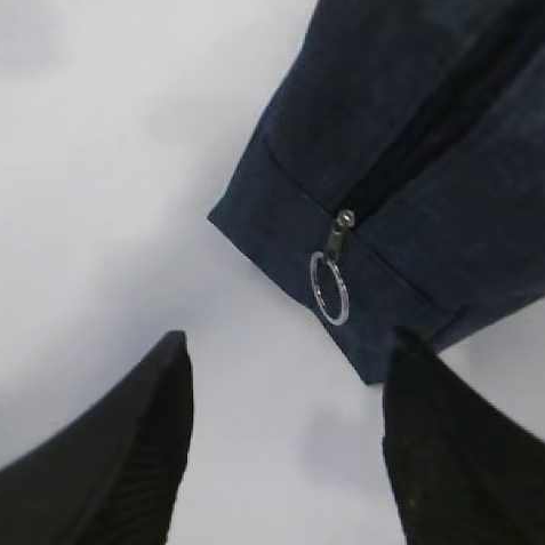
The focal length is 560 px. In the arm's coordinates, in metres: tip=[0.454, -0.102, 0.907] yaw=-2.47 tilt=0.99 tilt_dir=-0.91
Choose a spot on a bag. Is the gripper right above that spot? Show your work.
Bag: at (448, 159)
Where the gripper would land: (271, 490)
Gap right in the image ≈ 0.047 m
Gap up in the image ≈ 0.061 m
Image right, in the arm's axes = (cos(yaw), sin(yaw)) = (cos(-2.47), sin(-2.47)) = (-0.783, -0.622)
Image up, in the arm's axes = (-sin(yaw), cos(yaw)) = (0.622, -0.783)
Move = gap right × image right + gap up × image up = 0.047 × (-0.783, -0.622) + 0.061 × (0.622, -0.783) = (0.001, -0.077) m
Target = tip + move = (0.454, -0.102) + (0.001, -0.077) = (0.455, -0.179) m
Length of the move = √(0.001² + (-0.077)²) = 0.077 m
Lined up (within 0.02 m)? 0.077 ≥ 0.02, so no
